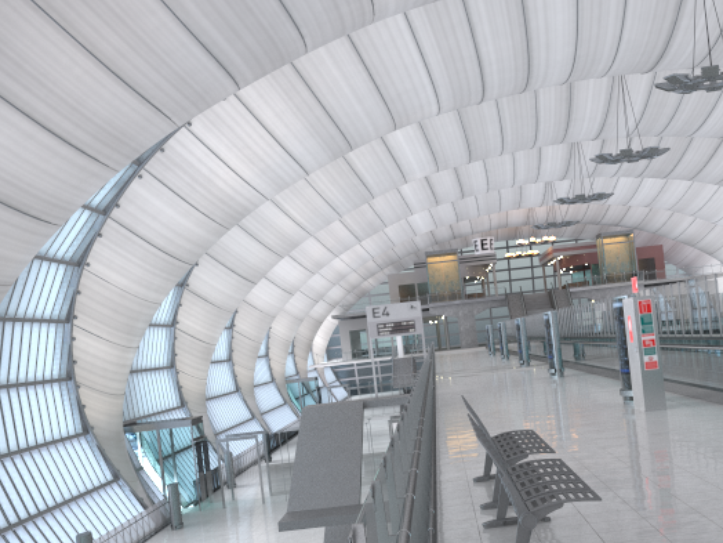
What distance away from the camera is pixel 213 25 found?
3029 centimetres

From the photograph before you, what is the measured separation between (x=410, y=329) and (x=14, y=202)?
435 inches

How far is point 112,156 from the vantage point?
3308cm

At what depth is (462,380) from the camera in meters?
39.9

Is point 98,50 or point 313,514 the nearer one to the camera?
point 313,514

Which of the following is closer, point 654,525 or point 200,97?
point 654,525

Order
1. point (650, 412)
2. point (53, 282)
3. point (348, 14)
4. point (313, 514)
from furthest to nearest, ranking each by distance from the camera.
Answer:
point (53, 282) → point (348, 14) → point (313, 514) → point (650, 412)

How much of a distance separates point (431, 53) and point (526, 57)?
4.19 metres

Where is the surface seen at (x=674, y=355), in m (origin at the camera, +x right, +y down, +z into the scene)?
(5.88, 1.58, 22.59)

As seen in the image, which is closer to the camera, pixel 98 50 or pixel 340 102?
pixel 98 50

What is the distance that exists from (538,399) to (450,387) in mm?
10835

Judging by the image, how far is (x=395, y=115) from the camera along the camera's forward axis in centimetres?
5024

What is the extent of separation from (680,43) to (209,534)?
87.9ft

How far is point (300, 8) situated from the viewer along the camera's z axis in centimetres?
3138

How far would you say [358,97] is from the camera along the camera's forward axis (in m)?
47.6

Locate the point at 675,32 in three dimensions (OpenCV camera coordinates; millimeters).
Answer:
(12346, -9394, 47763)

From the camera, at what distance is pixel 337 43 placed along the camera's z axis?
4475cm

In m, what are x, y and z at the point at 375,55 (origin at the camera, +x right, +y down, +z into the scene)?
(0.58, -7.94, 45.84)

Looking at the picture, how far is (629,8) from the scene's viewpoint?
4600 centimetres

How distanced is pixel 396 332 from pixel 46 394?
17.4m

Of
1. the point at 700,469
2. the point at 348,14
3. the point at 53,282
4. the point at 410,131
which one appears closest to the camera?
the point at 700,469

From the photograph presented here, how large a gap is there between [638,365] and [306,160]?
107 feet

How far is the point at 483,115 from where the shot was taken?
212 feet
